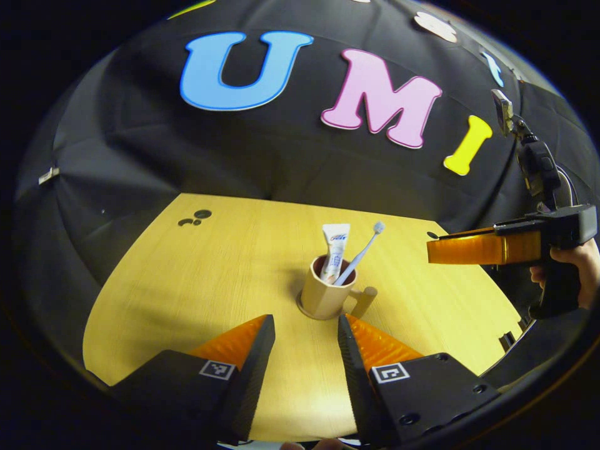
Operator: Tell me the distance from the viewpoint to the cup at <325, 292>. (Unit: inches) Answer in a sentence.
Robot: The cup at <325, 292> has a depth from the camera of 11.0 in.
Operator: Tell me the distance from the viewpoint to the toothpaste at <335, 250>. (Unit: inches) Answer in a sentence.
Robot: The toothpaste at <335, 250> has a depth from the camera of 11.6 in.
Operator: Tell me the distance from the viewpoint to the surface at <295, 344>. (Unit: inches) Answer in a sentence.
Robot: The surface at <295, 344> has a depth from the camera of 10.7 in.
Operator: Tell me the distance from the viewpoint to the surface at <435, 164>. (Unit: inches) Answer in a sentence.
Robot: The surface at <435, 164> has a depth from the camera of 22.2 in.
